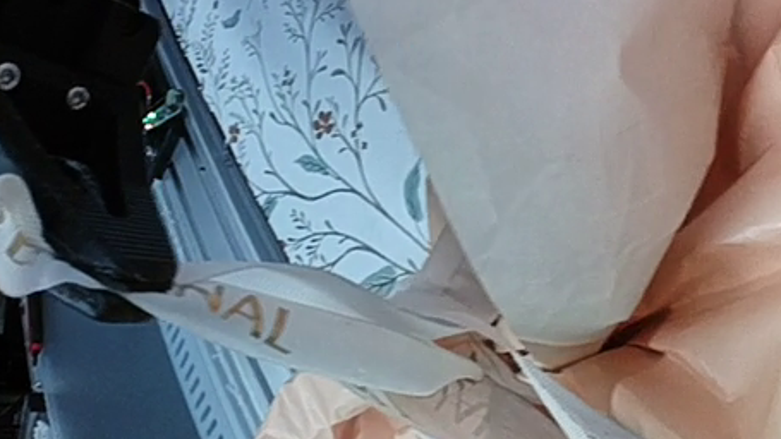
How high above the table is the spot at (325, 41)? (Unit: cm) 0.0
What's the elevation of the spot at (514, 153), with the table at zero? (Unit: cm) 11.0
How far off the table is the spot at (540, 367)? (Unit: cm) 5.8
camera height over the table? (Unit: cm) 18.5
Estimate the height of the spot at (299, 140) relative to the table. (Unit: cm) 0.0
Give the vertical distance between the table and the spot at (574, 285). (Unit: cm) 8.7
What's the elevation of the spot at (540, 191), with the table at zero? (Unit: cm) 10.3
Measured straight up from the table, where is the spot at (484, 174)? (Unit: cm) 11.1
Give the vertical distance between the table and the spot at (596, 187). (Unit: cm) 9.7
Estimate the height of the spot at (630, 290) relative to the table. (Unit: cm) 7.8
